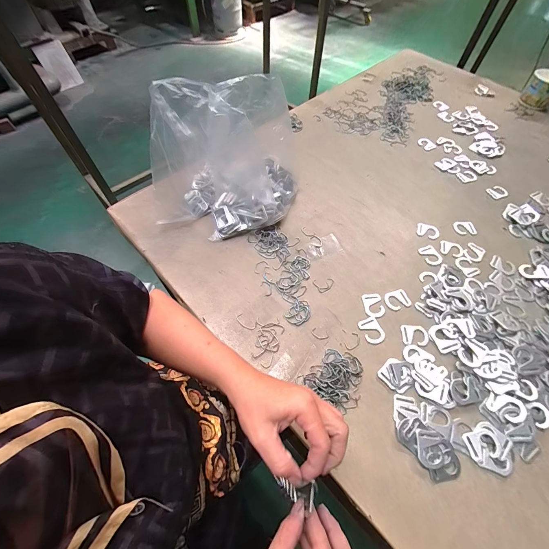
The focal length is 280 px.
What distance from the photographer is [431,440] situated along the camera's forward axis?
395 millimetres

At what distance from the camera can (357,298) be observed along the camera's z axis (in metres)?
0.520

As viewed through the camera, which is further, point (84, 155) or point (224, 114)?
point (84, 155)

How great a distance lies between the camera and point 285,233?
59.4cm

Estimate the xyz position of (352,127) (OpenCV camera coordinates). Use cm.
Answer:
(23.0, -43.7, 82.0)

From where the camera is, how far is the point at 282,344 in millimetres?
474

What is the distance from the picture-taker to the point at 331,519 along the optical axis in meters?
0.280

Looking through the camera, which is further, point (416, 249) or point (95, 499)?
point (416, 249)

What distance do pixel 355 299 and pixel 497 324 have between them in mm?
239

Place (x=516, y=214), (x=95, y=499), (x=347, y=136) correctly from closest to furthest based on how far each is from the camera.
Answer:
(x=95, y=499) < (x=516, y=214) < (x=347, y=136)

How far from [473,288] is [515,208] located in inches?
10.54

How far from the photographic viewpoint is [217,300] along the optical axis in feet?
1.677

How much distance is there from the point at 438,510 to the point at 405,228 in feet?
1.566

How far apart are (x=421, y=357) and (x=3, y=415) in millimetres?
496

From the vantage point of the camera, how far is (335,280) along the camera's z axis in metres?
0.539

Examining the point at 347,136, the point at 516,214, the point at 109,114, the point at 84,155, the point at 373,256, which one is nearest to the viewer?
the point at 373,256

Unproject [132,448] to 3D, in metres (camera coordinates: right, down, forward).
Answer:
(-0.127, 0.155, 0.251)

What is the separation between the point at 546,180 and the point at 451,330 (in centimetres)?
56.4

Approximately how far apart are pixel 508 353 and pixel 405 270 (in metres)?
0.204

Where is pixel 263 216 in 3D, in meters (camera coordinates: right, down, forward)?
(-0.024, -0.121, 0.575)

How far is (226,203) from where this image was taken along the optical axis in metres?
0.573

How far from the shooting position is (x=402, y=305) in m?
0.515

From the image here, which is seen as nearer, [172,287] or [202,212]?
[172,287]
